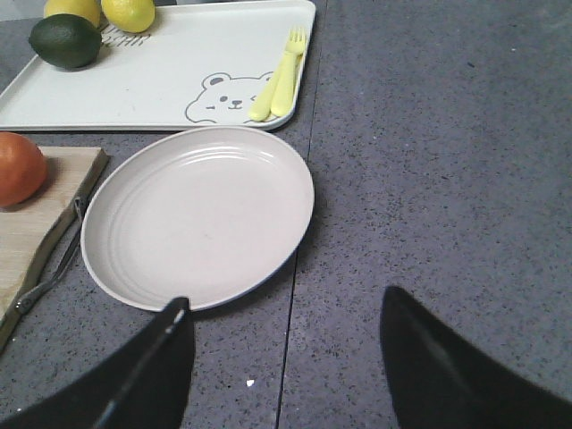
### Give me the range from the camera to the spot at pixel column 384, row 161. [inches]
The camera is 16.2 inches from the spot at pixel column 384, row 161.

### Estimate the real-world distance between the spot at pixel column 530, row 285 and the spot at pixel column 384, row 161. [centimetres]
Roughly 15.9 centimetres in a straight line.

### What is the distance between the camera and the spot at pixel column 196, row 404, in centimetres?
The camera is 29.2 centimetres from the spot at pixel column 196, row 404.

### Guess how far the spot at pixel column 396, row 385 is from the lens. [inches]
About 4.0 inches.

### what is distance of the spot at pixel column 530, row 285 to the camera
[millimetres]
315 millimetres or so.

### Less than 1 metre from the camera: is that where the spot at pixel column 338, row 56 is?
Yes.

